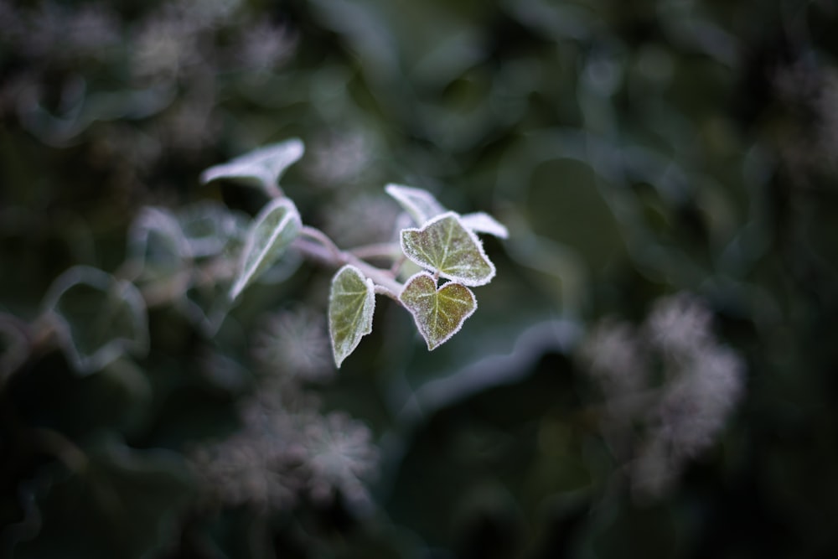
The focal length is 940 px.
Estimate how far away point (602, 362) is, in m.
0.500
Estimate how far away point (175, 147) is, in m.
0.464
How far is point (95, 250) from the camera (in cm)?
44.5
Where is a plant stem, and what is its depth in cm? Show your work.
Position in the image: (343, 258)
Endpoints: (300, 235), (400, 290)
Apparent span = √((400 − 300)² + (290 − 235)²) = 114 px
Actual span ≈ 3.7 cm
Depth = focal length × actual span / apparent span = 940 × 3.7 / 114 = 30.5 cm
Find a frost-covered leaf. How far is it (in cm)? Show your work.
Position in the image: (96, 317)
Endpoints: (59, 276), (134, 353)
Apparent span = √((134 − 59)² + (353 − 276)²) = 107 px
Actual span ≈ 4.2 cm
Depth = focal length × actual span / apparent span = 940 × 4.2 / 107 = 36.9 cm
